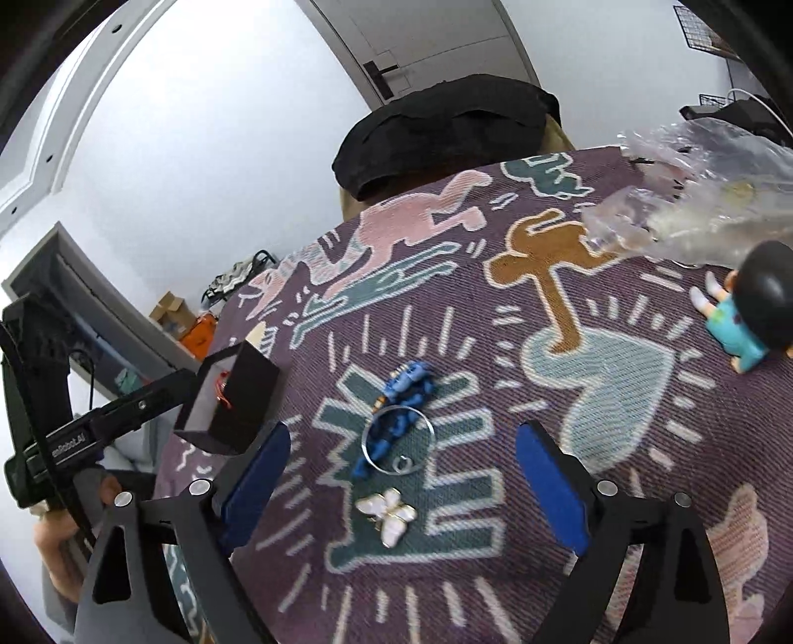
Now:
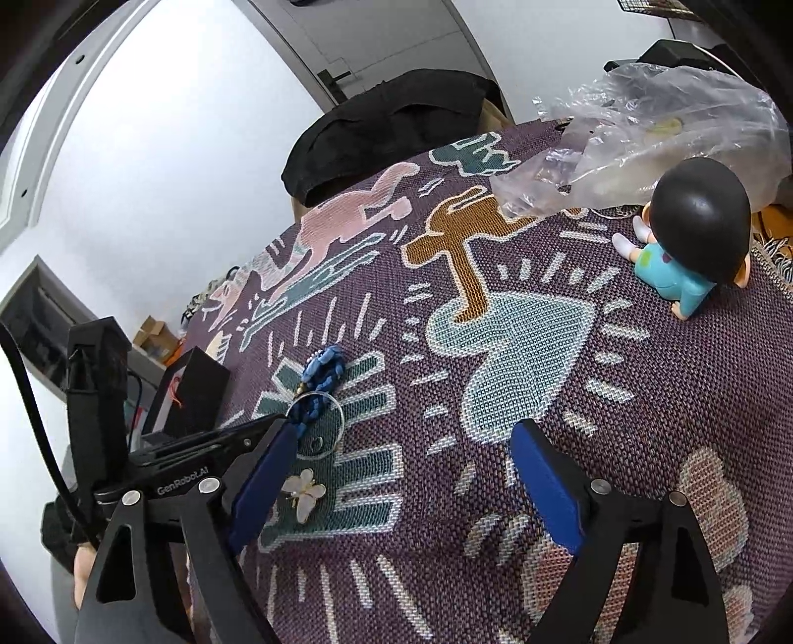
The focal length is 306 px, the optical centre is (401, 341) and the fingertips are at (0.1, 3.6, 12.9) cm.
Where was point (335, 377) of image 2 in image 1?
[424, 396]
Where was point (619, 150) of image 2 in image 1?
[709, 212]
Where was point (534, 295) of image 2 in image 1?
[622, 336]
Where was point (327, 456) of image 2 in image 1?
[414, 477]
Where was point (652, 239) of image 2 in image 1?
[724, 298]
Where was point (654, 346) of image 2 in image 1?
[718, 395]
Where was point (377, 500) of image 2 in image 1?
[476, 525]
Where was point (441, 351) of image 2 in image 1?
[538, 380]
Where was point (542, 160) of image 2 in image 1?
[624, 197]
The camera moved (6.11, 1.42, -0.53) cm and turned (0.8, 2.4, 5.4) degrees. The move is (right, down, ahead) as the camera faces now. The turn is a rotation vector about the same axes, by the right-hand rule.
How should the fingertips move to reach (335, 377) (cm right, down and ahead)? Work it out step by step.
In image 1: (424, 396)
Lens distortion: small
Without the rotation = (424, 396) rotated by (-0.8, -2.4, -5.4) degrees = (416, 398)
Parallax in x = 416 - 335 = 81 px
Pixels from centre = 416 - 401 = 15 px
Depth = (focal length × move right - pixels from centre × move ahead) / parallax = (306 × 6.11 - 15 × (-0.53)) / 81 = (1869.66 - (-7.95)) / 81 = 1877.61 / 81 = 23.2 cm
Right of the camera = (x - centre x) × depth / focal length = (335 - 401) × 23.2 / 306 = -5.0 cm
Down from the camera = (y - centre y) × depth / focal length = (377 - 341) × 23.2 / 306 = 2.7 cm
From the fingertips = (right, down, depth) - fingertips = (-5.0, 2.7, 23.2) - (0.1, 3.6, 12.9) = (-5.1, -0.9, 10.3) cm
Is that point where the fingertips would close? no
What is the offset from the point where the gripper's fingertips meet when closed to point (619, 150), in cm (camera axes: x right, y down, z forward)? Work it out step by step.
In image 1: (709, 212)
Lens distortion: too large to triangulate
Estimated depth ≈ 13.1 cm
Right of the camera ≈ 14.2 cm
Down from the camera ≈ -12.4 cm
From the fingertips = (right, down, depth) - fingertips = (14.2, -12.4, 13.1) - (0.1, 3.6, 12.9) = (14.1, -16.0, 0.2) cm
Is that point where the fingertips would close? no
